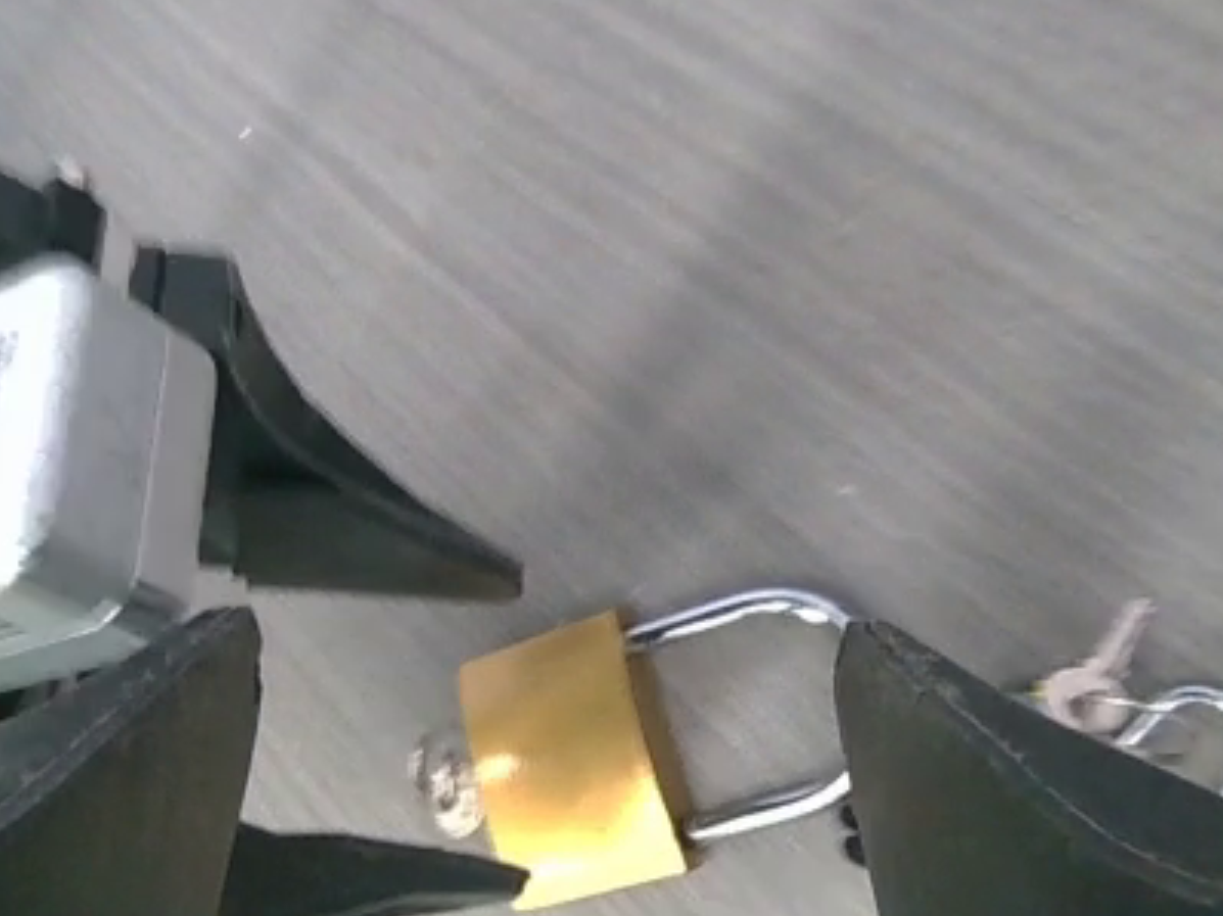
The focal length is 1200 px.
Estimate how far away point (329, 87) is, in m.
0.38
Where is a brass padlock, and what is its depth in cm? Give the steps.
Position in the image: (562, 761)
Edges: (612, 614), (677, 873)
Size in the image = √((677 - 612)² + (873 - 614)²) = 267 px
Physical size ≈ 6.4 cm
Depth = focal length × physical size / size in the image = 1200 × 6.4 / 267 = 28.8 cm
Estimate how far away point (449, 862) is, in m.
0.24
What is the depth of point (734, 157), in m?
0.31
